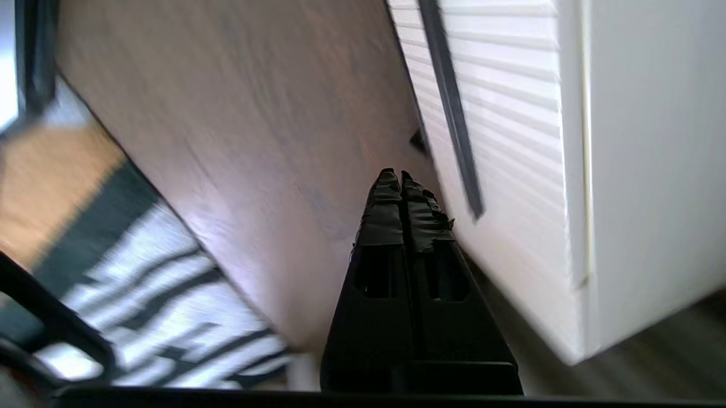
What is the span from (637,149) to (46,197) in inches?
29.72

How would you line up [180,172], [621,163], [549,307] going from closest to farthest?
[621,163] < [549,307] < [180,172]

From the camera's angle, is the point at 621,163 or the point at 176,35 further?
the point at 176,35

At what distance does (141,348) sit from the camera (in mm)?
730

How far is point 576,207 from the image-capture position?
30.0 cm

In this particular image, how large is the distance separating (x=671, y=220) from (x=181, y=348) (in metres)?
0.843

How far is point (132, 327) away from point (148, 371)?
13.1 cm

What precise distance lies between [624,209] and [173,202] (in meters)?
0.628

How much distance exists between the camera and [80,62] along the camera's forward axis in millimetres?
498

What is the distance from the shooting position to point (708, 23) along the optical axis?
24.7cm

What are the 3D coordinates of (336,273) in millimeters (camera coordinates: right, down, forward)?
(-62, 148, 799)

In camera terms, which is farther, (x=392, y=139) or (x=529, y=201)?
(x=392, y=139)

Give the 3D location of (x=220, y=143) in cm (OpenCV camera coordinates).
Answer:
(-23.8, -10.4, 60.0)

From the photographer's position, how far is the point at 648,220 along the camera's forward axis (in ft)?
1.094

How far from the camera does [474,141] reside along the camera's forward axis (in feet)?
1.257

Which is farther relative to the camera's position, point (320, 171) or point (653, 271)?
point (320, 171)

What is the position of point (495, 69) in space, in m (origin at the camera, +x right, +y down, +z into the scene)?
(0.106, -0.111, 0.295)

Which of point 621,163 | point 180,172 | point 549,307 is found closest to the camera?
point 621,163

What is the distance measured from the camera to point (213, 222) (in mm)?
655

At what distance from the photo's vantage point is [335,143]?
66.0cm

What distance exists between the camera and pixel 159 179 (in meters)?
0.594

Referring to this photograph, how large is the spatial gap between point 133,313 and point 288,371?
37.5cm

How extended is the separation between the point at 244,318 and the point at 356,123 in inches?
18.48
